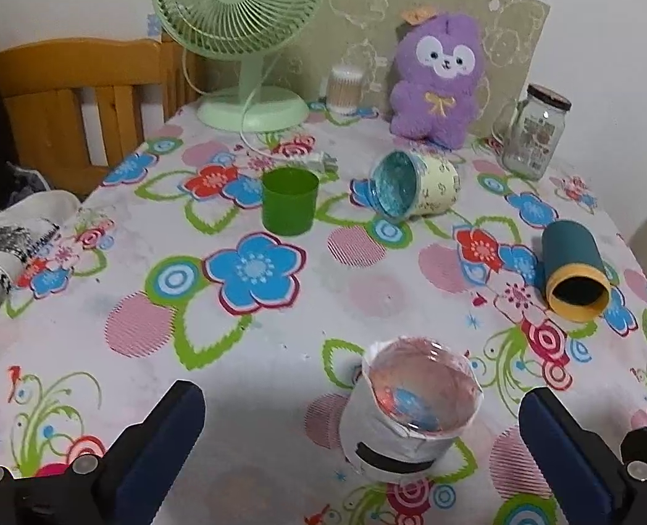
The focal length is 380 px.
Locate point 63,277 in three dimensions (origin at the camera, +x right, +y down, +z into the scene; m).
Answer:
(-0.232, 0.011, 0.281)

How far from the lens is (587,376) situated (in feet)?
0.855

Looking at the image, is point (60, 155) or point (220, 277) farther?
point (60, 155)

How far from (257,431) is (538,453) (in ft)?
0.561

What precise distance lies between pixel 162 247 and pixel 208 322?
0.099 meters

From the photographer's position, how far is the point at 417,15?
0.491m

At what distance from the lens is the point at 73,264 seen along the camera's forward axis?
29.4 cm

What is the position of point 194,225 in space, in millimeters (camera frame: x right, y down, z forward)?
(-125, -36, 350)

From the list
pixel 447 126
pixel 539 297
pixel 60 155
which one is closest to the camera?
pixel 539 297

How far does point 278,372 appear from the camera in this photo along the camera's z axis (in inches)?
9.72

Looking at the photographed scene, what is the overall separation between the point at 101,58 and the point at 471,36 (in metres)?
0.660

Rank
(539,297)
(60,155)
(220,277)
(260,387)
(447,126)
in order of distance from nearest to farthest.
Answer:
(260,387)
(220,277)
(539,297)
(447,126)
(60,155)

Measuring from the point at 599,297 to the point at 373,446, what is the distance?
0.282 metres

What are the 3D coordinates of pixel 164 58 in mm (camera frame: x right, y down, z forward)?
(-285, -356, 554)

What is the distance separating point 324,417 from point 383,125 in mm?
494

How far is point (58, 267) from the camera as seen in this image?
0.289m

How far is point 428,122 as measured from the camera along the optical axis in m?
0.529

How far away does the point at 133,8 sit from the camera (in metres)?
0.525

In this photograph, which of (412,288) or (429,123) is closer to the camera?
(412,288)

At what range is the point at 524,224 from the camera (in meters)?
0.425

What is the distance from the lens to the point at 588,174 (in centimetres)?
64.1

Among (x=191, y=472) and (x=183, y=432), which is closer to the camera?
(x=183, y=432)

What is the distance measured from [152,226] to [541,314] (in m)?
0.381
